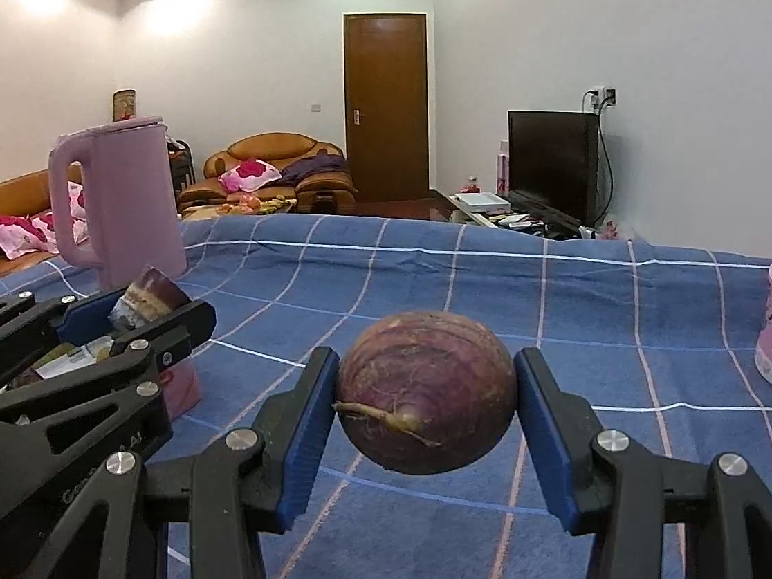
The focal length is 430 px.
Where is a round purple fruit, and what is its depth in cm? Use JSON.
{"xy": [427, 391], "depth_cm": 9.4}
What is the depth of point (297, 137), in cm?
397.0
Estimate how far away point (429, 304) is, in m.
0.41
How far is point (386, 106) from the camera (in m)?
4.37
